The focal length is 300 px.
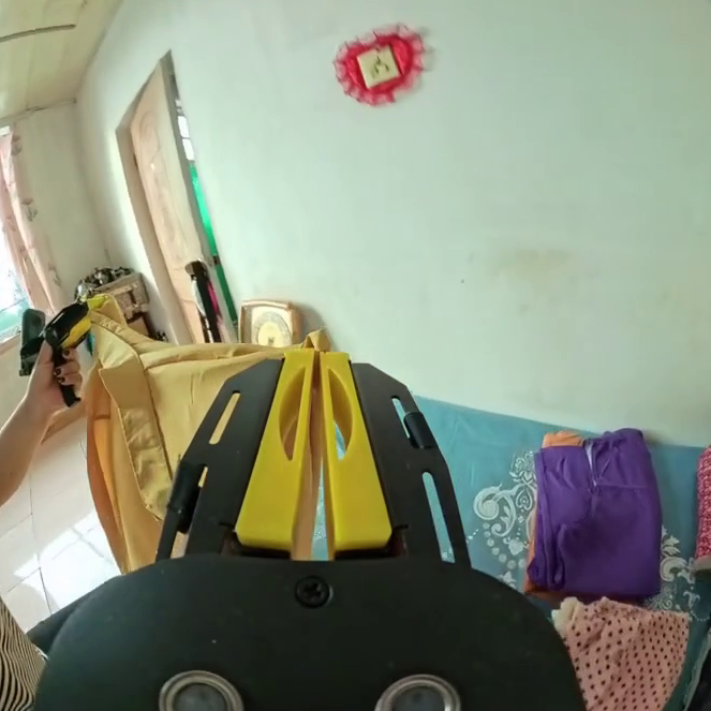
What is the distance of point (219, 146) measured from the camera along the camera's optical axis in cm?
118.4

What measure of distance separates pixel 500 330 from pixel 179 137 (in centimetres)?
183.4

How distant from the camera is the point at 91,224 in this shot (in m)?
2.155

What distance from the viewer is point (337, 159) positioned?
0.987m

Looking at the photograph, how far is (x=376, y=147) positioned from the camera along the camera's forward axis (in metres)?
0.903

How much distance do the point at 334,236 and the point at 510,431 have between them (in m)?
0.986

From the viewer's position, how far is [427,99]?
74.7 centimetres

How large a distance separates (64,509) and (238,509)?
278.6cm

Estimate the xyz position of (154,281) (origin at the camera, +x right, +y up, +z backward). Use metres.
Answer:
(-1.621, 0.623, -2.060)

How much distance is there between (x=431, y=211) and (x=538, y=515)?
942mm

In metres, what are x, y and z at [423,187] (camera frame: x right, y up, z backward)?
(0.238, 0.550, -0.904)

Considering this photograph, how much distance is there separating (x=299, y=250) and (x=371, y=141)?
1.825 ft

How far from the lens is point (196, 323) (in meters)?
2.175

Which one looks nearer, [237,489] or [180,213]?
[237,489]

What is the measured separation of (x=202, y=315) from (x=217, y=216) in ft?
1.977

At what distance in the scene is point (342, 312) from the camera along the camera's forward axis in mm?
1297

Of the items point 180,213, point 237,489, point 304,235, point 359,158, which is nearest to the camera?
point 237,489

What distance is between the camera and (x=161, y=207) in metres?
1.644

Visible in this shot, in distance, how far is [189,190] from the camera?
1.353m

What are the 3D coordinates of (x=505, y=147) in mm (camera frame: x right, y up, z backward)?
(467, 605, -720)

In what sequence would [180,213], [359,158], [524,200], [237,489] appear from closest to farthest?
[237,489], [524,200], [359,158], [180,213]

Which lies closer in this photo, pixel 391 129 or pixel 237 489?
pixel 237 489

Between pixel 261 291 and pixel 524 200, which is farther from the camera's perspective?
pixel 261 291
